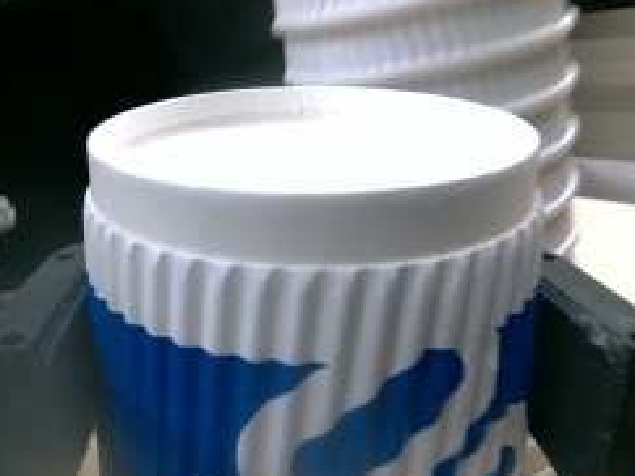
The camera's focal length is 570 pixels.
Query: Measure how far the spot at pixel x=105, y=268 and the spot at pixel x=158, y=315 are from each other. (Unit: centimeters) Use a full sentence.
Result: The spot at pixel x=105, y=268 and the spot at pixel x=158, y=315 are 1 centimeter apart.
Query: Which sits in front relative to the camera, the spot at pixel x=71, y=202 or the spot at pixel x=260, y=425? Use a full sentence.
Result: Depth-wise, of the spot at pixel x=71, y=202 and the spot at pixel x=260, y=425, the nearer is the spot at pixel x=260, y=425.
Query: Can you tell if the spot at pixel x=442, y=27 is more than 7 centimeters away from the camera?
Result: yes
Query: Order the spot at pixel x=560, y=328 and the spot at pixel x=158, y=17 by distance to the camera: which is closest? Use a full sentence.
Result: Of the spot at pixel x=560, y=328 and the spot at pixel x=158, y=17, the shallower in depth is the spot at pixel x=560, y=328.
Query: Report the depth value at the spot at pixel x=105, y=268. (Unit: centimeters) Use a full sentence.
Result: The camera sees the spot at pixel x=105, y=268 at a depth of 6 centimeters.
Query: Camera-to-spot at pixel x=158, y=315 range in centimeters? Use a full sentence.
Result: Relative to the camera, the spot at pixel x=158, y=315 sits at a depth of 6 centimeters.
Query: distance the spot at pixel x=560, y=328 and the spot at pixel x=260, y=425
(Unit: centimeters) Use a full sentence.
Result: Taking depth into account, the spot at pixel x=560, y=328 and the spot at pixel x=260, y=425 are 4 centimeters apart.
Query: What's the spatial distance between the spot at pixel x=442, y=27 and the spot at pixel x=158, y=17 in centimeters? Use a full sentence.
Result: The direct distance between the spot at pixel x=442, y=27 and the spot at pixel x=158, y=17 works out to 127 centimeters.
